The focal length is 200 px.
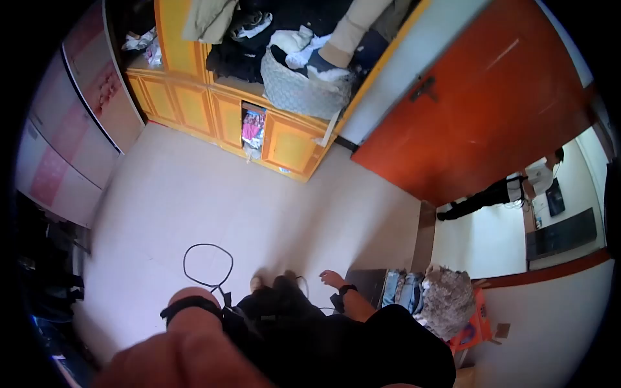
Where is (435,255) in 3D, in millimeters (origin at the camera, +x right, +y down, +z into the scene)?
(1224, 491, 1747)

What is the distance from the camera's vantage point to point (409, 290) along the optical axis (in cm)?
83.7

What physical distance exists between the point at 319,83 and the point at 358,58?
0.220 metres

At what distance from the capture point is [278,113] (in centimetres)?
93.5

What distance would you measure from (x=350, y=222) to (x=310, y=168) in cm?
64.7

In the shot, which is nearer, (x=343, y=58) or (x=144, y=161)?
(x=343, y=58)

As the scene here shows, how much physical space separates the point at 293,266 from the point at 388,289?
759 millimetres

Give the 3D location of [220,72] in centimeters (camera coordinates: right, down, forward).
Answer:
(-49.3, -69.2, 75.0)

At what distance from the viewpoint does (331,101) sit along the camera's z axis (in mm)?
843

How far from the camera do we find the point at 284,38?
664 mm

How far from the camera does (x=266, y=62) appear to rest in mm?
688

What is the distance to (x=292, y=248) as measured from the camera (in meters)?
1.538

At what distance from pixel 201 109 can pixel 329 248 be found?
1.443 meters

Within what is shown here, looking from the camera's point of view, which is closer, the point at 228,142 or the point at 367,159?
the point at 228,142

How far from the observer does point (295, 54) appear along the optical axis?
70.1cm

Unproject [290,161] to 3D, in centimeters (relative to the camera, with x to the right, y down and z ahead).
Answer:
(-17.3, -31.0, 129.3)

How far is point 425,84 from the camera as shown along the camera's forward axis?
871 millimetres

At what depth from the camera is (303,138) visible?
1044 mm

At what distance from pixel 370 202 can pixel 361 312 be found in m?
1.405

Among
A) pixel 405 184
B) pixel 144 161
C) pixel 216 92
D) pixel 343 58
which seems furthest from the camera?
pixel 405 184

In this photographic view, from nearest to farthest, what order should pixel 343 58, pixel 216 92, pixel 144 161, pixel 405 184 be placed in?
pixel 343 58
pixel 216 92
pixel 144 161
pixel 405 184

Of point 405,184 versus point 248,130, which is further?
point 405,184

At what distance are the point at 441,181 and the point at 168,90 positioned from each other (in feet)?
7.789
